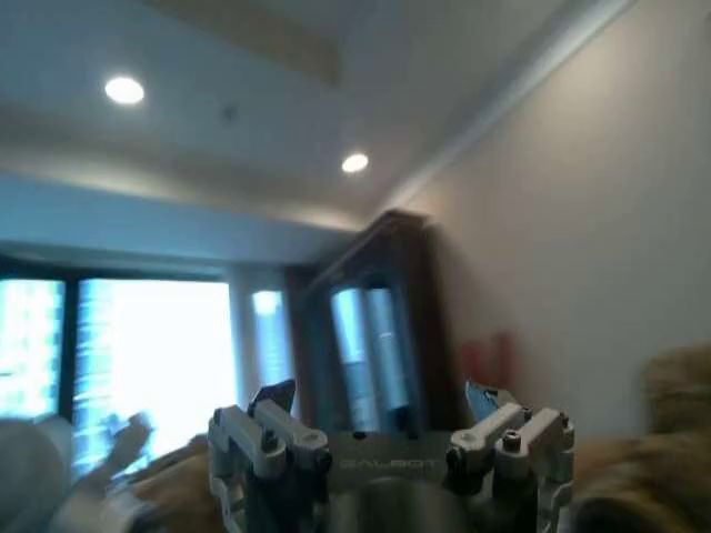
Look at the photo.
**Question:** Estimate the camera's range to the point at (607, 29).
1) 6.5 ft
2) 3.3 ft
3) 26.2 ft
4) 13.1 ft
**Answer:** 1)

**Question:** Camera-to-point at (562, 197) range?
1) 19.0 ft
2) 7.1 ft
3) 11.6 ft
**Answer:** 2)

**Question:** What depth would a depth sensor at the camera report for the point at (71, 26)?
1) 1.2 ft
2) 5.3 ft
3) 2.6 ft
**Answer:** 2)

**Question:** Compute the depth of the point at (189, 402) in camera coordinates.
1) 10.3 ft
2) 5.6 ft
**Answer:** 1)

**Question:** Can you tell how far the point at (581, 337) is from the camera?
1) 6.7 ft
2) 13.3 ft
3) 1.7 ft
4) 3.4 ft
**Answer:** 1)

**Question:** Please tell me the depth of the point at (580, 307) as seen from the camera.
1) 14.4 ft
2) 3.2 ft
3) 30.5 ft
4) 6.8 ft
**Answer:** 4)

**Question:** does the camera sit more than 3.9 ft from the point at (157, 114)
1) No
2) Yes
**Answer:** 2)

**Question:** Measure the straight-line distance from the point at (189, 402) to the point at (607, 29).
1) 11.8 ft
2) 6.7 ft
3) 3.8 ft
**Answer:** 1)

